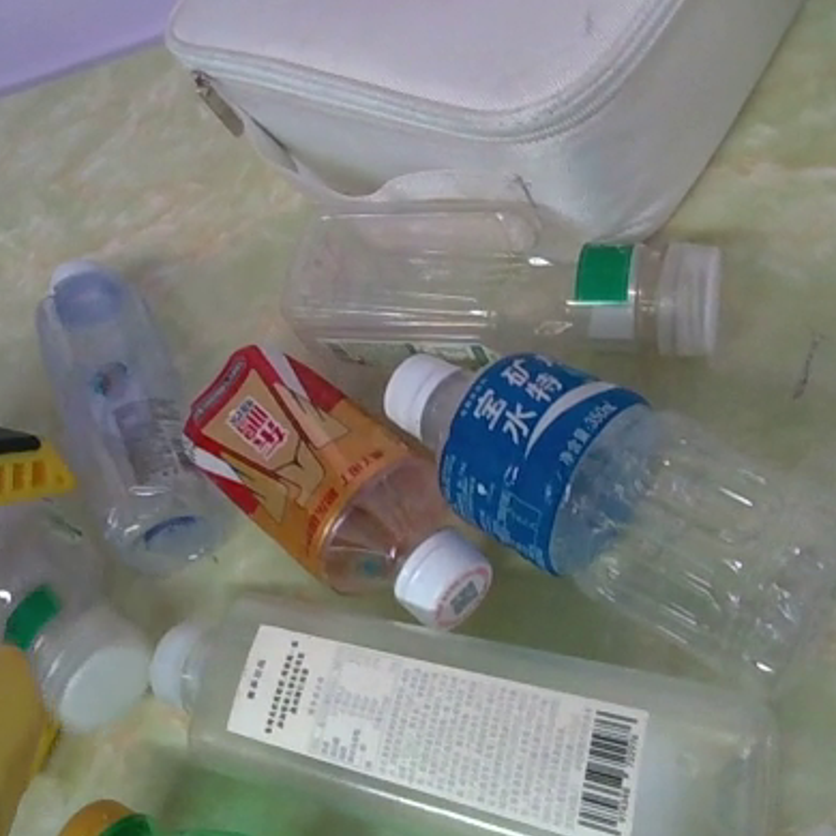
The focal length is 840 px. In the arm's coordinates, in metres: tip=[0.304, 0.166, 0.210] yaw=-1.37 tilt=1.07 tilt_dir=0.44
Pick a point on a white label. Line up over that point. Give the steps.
White label: at (472, 727)
Spot straight below the gripper: (687, 793)
Error right in the picture ~ -0.054 m
Error up in the picture ~ 0.019 m
Picture right, in the arm's axes = (cos(yaw), sin(yaw)) = (cos(-1.37), sin(-1.37)) = (0.199, -0.980)
Picture up, in the arm's axes = (-sin(yaw), cos(yaw)) = (0.980, 0.199)
Move = error right * picture right + error up * picture up = -0.054 * (0.199, -0.980) + 0.019 * (0.980, 0.199) = (0.008, 0.057) m
New position = tip + move = (0.304, 0.166) + (0.008, 0.057) = (0.312, 0.223) m
Distance to move = sqrt(0.008**2 + 0.057**2) = 0.058 m
Lined up already (within 0.02 m)? 0.058 >= 0.02, so no
